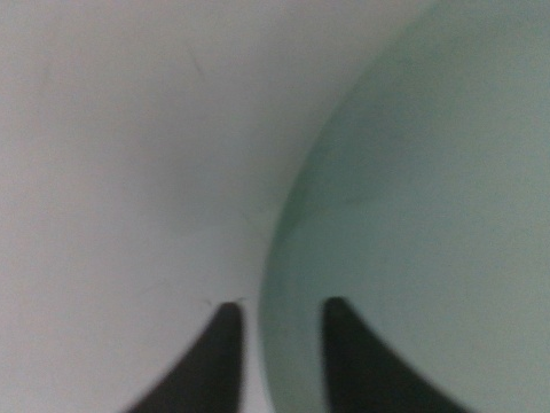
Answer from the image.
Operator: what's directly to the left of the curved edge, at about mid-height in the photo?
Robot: a plain pale grey surface
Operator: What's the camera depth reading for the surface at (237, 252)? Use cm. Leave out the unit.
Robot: 15.0
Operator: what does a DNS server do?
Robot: translates domain names to IP addresses
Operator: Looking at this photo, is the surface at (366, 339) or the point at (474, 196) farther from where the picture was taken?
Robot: point at (474, 196)
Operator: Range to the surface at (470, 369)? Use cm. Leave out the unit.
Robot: 17.3
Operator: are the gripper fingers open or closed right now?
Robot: open, with a gap between them
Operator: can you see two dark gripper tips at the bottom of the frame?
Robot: Yes, two dark blurry tips show at the bottom.
